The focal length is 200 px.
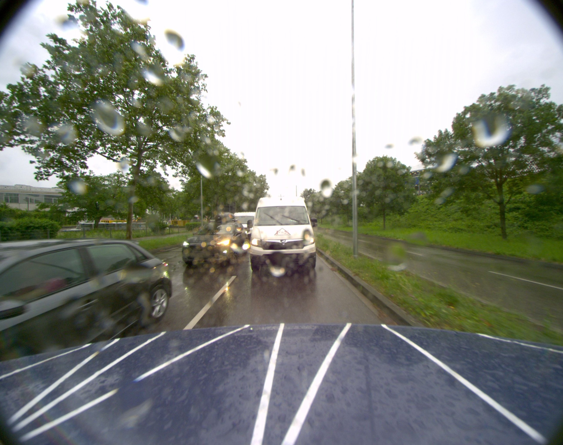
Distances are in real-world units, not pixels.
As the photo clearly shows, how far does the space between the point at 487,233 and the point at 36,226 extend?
112 feet

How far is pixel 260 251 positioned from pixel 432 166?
1486 centimetres

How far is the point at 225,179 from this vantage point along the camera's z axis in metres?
24.3

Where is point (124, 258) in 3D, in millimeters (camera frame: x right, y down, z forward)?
(-2204, 475, 2754)

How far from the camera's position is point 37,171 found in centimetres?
971

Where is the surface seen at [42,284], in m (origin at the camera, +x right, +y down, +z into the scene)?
(-2.29, 0.57, 1.89)

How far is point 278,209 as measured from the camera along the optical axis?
7.09m

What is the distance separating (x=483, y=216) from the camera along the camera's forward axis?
18.7 m

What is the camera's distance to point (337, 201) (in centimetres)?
4075

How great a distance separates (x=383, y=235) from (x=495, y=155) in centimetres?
1025

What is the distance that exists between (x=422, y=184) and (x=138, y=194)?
2267 centimetres

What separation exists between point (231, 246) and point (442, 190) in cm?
1504

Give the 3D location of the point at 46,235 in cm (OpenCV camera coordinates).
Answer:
(-1773, 79, 1482)

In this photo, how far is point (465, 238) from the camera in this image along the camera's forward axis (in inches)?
571

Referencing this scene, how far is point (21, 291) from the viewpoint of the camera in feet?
5.89

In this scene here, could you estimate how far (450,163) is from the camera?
37.9 feet

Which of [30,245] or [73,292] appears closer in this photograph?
[73,292]

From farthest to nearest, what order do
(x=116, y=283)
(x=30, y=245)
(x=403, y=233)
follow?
1. (x=403, y=233)
2. (x=30, y=245)
3. (x=116, y=283)

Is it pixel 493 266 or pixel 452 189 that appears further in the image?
pixel 452 189

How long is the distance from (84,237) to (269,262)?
20144mm

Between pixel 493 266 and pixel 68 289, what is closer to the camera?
pixel 68 289

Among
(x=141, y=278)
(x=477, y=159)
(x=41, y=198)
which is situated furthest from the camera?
(x=41, y=198)

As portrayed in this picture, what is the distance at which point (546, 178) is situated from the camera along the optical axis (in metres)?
11.1
